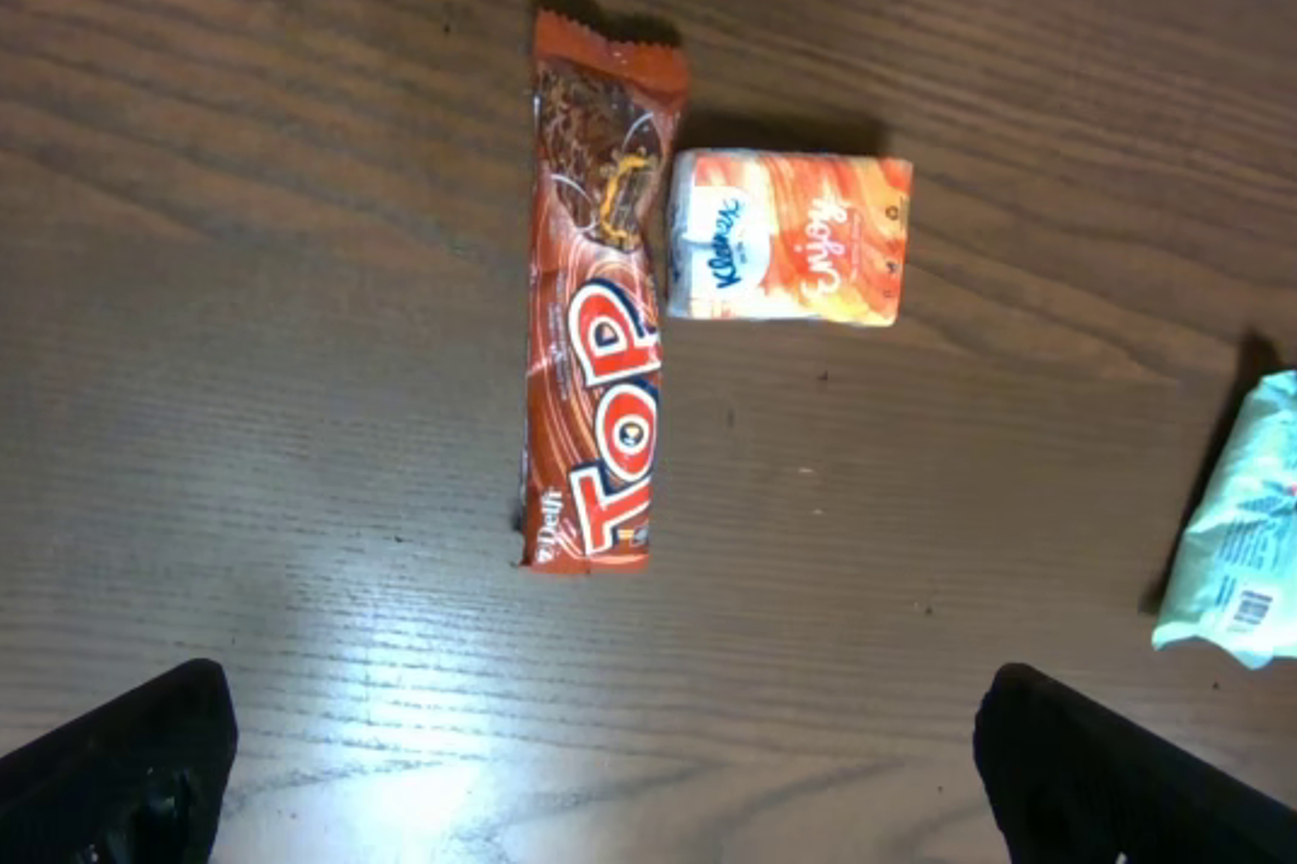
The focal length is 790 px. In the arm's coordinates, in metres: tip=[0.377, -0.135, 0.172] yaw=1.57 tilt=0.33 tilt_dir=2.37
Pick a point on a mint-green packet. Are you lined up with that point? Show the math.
Mint-green packet: pixel (1269, 584)
Where the gripper would land: (475, 413)
Error right in the picture ≈ 0.326 m
Error up in the picture ≈ -0.079 m
Picture right, in the arm's axes = (cos(yaw), sin(yaw)) = (cos(1.57), sin(1.57)) = (0.001, 1.000)
Picture up, in the arm's axes = (-sin(yaw), cos(yaw)) = (-1.000, 0.001)
Move = error right · picture right + error up · picture up = 0.326 · (0.001, 1.000) + (-0.079) · (-1.000, 0.001) = (0.079, 0.326) m
Target = tip + move = (0.377, -0.135) + (0.079, 0.326) = (0.456, 0.191) m
Length of the move = √(0.079² + 0.326²) = 0.335 m
Lined up (within 0.02 m)? 0.335 ≥ 0.02, so no
